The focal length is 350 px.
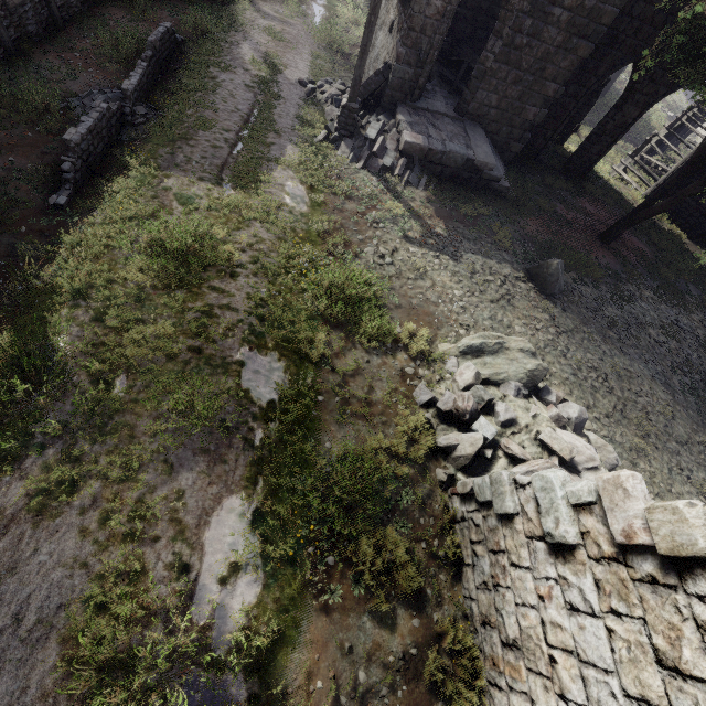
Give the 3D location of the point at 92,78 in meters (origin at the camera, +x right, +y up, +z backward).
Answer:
(-7.38, 7.76, -9.99)

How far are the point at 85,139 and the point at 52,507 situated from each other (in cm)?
751

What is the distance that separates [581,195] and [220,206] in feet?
51.8

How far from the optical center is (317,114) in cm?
1175

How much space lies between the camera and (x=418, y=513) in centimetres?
579

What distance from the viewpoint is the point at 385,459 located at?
6113 millimetres

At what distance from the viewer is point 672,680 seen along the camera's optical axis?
2.71 metres

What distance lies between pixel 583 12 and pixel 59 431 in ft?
54.9

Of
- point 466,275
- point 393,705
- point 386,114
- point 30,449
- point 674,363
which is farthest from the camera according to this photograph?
point 386,114

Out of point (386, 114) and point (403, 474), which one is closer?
point (403, 474)

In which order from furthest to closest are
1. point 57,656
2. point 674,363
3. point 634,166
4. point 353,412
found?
point 634,166, point 674,363, point 353,412, point 57,656

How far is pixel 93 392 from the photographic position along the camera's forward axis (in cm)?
501

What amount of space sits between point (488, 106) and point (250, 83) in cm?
844

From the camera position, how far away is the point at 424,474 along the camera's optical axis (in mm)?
6148

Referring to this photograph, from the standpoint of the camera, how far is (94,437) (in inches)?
196

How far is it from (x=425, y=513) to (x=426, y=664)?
6.19ft

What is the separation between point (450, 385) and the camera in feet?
24.3

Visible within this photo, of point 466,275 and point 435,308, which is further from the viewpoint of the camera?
point 466,275

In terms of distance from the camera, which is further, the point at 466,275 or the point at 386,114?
the point at 386,114

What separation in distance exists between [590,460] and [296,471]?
5.44 metres

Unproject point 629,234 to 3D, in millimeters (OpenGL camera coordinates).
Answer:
(11846, 5084, -15133)

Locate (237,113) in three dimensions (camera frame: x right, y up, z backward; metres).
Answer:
(-3.58, 7.44, -10.95)

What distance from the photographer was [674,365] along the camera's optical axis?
10852 millimetres
